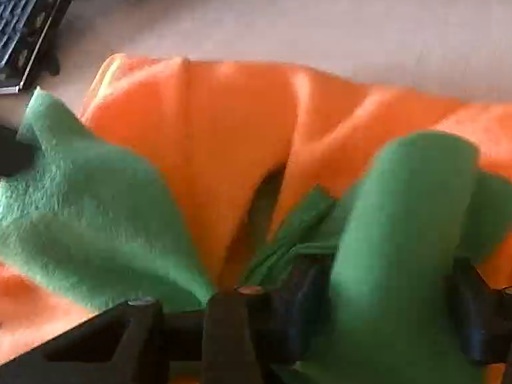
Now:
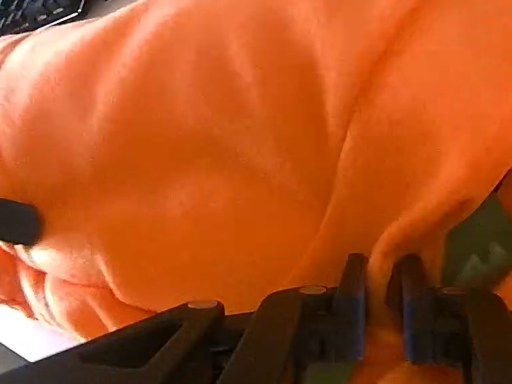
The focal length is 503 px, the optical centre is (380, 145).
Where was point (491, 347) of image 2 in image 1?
on the gripper
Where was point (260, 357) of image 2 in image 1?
on the gripper
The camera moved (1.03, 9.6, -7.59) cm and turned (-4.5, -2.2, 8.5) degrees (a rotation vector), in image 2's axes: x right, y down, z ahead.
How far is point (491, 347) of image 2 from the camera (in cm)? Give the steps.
Same point in image 1: it moves with the camera, so can't triangulate
Estimated depth ~ 7.2 cm
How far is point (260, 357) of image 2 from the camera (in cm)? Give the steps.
Same point in image 1: it moves with the camera, so can't triangulate
Estimated depth ~ 6.8 cm
